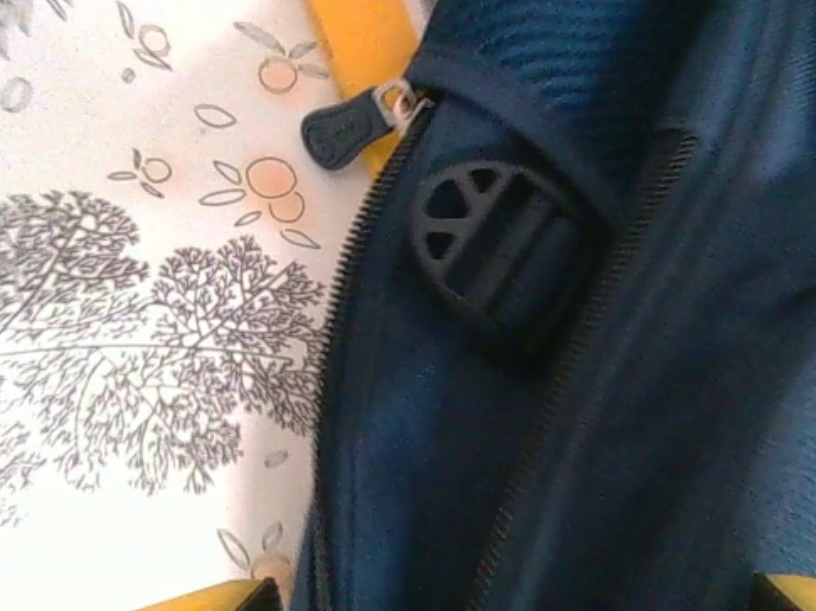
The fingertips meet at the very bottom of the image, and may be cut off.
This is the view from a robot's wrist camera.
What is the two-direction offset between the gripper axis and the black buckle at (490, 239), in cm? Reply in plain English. To center the black buckle at (490, 239) on the tool axis, the gripper moves 0.4 centimeters left and 4.0 centimeters up.
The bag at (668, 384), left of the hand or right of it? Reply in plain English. With the gripper as reference, the bag at (668, 384) sits to the right.
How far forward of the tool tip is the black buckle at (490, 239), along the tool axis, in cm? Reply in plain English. The axial distance from the jaws to the black buckle at (490, 239) is 5.0 centimeters.
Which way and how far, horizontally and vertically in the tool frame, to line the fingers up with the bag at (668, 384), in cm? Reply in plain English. To center the bag at (668, 384) on the tool axis, the gripper moves 2.4 centimeters right and 2.4 centimeters up.
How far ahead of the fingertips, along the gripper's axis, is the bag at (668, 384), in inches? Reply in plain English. To be level with the bag at (668, 384), the gripper must still advance 0.9 inches.
